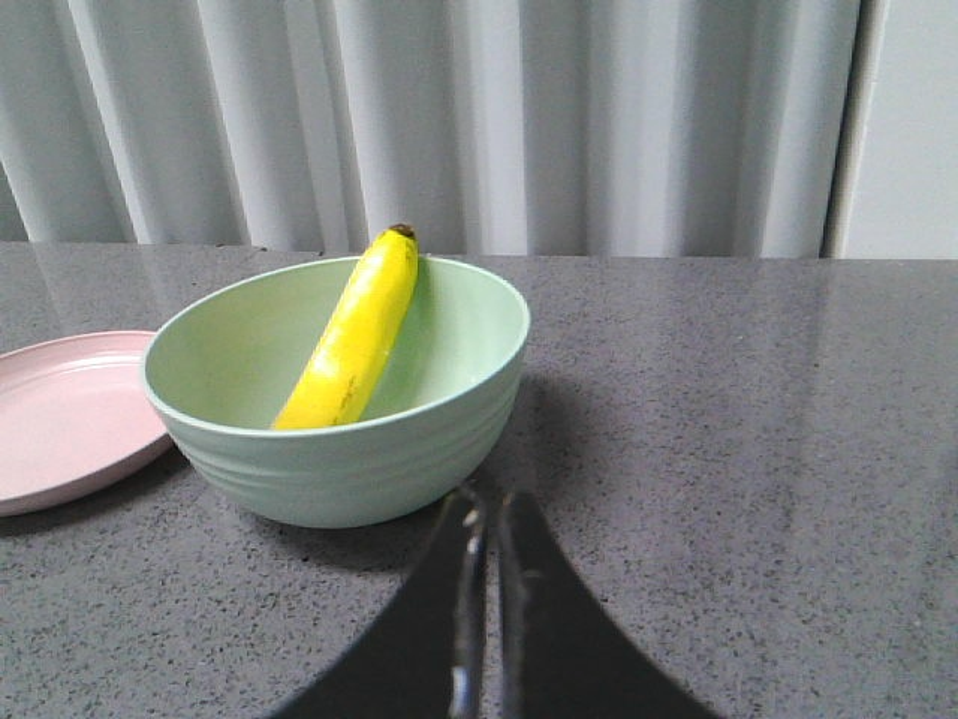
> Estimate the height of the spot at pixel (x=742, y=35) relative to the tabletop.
18.7 cm
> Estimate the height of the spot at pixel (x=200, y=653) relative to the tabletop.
0.0 cm
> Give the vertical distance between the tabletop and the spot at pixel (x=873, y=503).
0.0 cm
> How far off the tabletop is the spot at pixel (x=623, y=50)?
18.0 cm
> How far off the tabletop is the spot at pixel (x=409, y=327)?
5.4 cm
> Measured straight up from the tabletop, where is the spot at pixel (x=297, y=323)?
6.3 cm
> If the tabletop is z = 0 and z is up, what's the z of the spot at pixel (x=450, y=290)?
8.0 cm
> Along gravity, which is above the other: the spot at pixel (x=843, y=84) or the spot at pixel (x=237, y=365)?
the spot at pixel (x=843, y=84)
